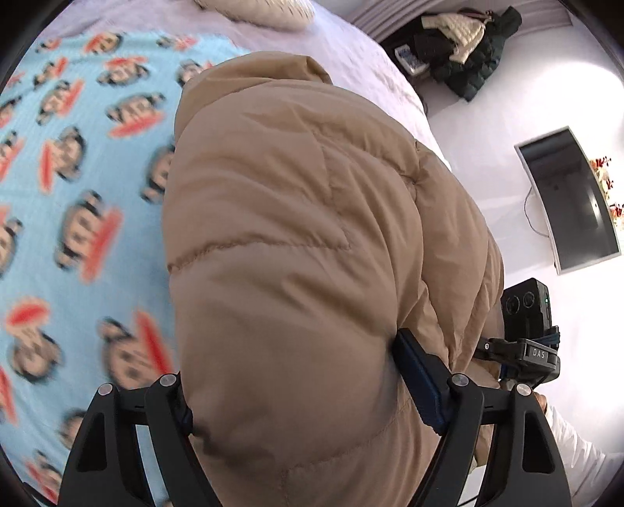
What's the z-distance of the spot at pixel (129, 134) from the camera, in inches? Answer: The camera is 7.2 in from the spot at pixel (129, 134).
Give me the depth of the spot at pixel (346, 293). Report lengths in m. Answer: The camera is 0.093 m from the spot at pixel (346, 293).
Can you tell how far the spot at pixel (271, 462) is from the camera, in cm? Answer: Somewhere near 6.8 cm.
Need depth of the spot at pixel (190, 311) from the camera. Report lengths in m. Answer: About 0.081 m from the camera.
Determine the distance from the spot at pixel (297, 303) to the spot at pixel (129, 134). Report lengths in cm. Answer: Estimated: 28.2 cm.
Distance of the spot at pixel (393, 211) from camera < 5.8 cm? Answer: no
